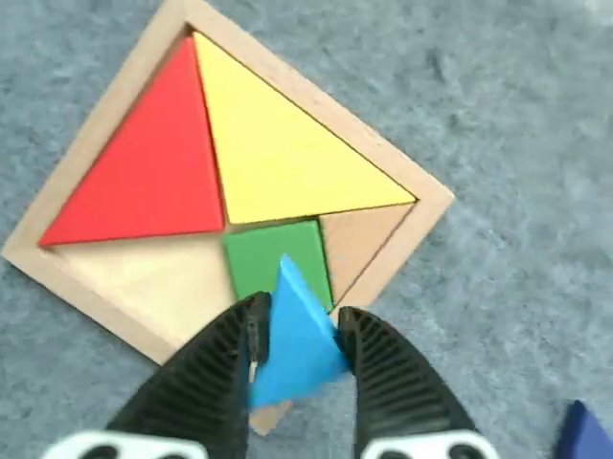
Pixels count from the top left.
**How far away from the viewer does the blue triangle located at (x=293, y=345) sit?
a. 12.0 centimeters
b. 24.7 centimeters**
a

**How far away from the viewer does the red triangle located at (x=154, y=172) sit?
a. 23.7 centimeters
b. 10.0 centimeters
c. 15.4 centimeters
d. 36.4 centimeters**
c

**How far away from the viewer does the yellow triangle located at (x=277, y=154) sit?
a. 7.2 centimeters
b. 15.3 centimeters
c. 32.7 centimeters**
b

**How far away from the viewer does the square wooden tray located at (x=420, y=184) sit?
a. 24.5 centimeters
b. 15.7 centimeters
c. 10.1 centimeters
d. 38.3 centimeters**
b

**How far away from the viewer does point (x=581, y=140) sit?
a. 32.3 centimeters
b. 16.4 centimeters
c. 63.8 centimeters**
b

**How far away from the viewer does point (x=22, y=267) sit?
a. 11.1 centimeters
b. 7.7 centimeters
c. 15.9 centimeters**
c

